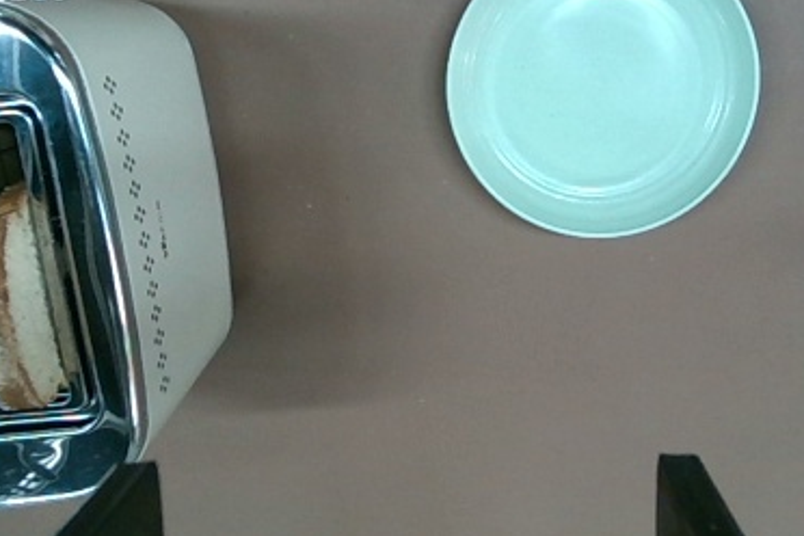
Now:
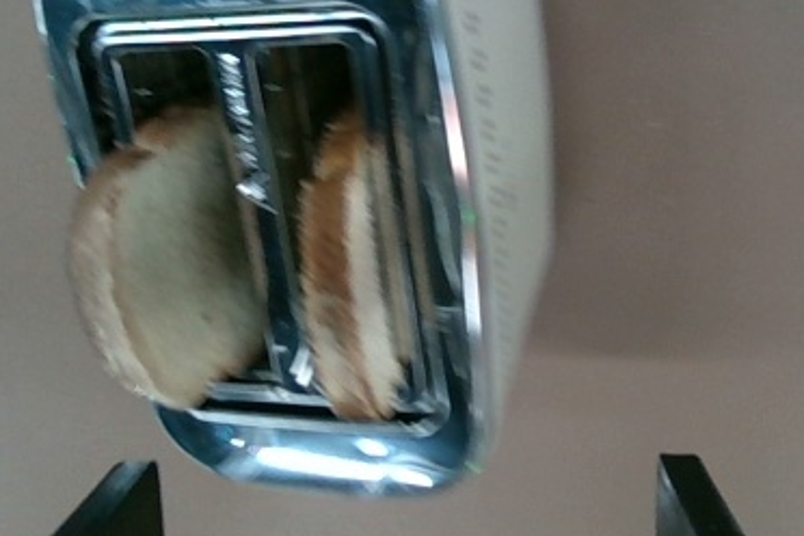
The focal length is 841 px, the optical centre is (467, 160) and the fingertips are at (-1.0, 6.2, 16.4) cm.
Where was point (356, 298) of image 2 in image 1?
[13, 301]
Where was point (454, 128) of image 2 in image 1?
[98, 181]
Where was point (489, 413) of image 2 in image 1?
[142, 413]
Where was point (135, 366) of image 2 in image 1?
out of view
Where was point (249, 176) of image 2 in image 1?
out of view
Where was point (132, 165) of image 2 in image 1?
out of view
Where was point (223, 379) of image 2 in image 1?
out of view
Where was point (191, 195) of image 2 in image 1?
out of view
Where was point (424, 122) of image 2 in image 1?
[76, 178]
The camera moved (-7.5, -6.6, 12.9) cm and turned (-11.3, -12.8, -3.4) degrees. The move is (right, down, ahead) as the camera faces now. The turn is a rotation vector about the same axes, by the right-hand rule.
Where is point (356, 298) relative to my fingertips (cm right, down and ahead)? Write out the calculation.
Same point in image 1: (13, 301)
Lens distortion: small
Corrected for the turn = (13, 301) rotated by (11.3, 12.8, 3.4) degrees = (234, 109)
Disparity in y = 109 - 298 = -189 px
Pixels from centre = 109 - 160 = -51 px
Depth = (focal length * move down - pixels from centre * move ahead) / disparity = (841 * (-6.6) - (-51) * 12.9) / (-189) = (-5550.6 - (-657.9)) / (-189) = -4892.7 / (-189) = 25.9 cm
Right of the camera = (x - centre x) * depth / focal length = (356 - 467) * 25.9 / 841 = -3.4 cm
Down from the camera = (y - centre y) * depth / focal length = (298 - 160) * 25.9 / 841 = 4.2 cm
From the fingertips = (right, down, depth) - fingertips = (-3.4, 4.2, 25.9) - (-1.0, 6.2, 16.4) = (-2.4, -2.0, 9.5) cm
Would closing now pinch that exact spot? no
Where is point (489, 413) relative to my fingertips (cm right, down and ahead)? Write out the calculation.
Same point in image 1: (142, 413)
Lens distortion: small
Corrected for the turn = (142, 413) rotated by (11.3, 12.8, 3.4) degrees = (343, 218)
Disparity in y = 218 - 413 = -195 px
Pixels from centre = 218 - 160 = 58 px
Depth = (focal length * move down - pixels from centre * move ahead) / disparity = (841 * (-6.6) - 58 * 12.9) / (-195) = (-5550.6 - 748.2) / (-195) = -6298.8 / (-195) = 32.3 cm
Right of the camera = (x - centre x) * depth / focal length = (489 - 467) * 32.3 / 841 = 0.8 cm
Down from the camera = (y - centre y) * depth / focal length = (413 - 160) * 32.3 / 841 = 9.7 cm
From the fingertips = (right, down, depth) - fingertips = (0.8, 9.7, 32.3) - (-1.0, 6.2, 16.4) = (1.8, 3.5, 15.9) cm
Would closing now pinch that exact spot? no
